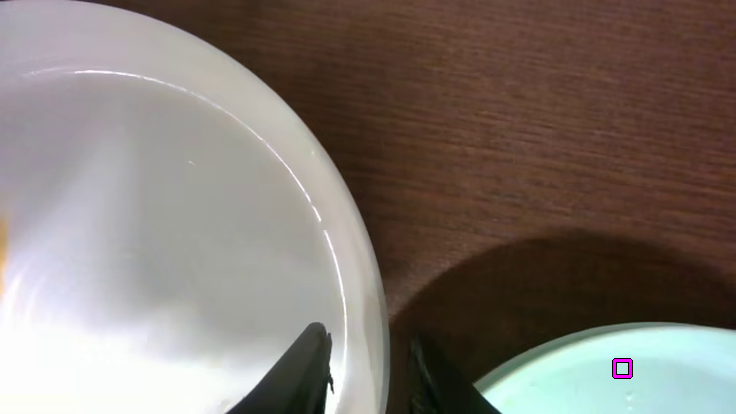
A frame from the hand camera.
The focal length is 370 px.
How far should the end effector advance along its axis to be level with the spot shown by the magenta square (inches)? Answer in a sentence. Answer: In the gripper's forward direction, the gap from the tips to the spot shown by the magenta square measures 0.7 inches.
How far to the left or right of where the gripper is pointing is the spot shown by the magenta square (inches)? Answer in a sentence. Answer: To line the gripper up with the spot shown by the magenta square, it needs to move 3.3 inches to the right.
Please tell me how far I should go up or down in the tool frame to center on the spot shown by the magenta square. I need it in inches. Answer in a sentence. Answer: On the wrist cam picture, the spot shown by the magenta square is away from where the fingers aim, vertically, by 1.1 inches down.
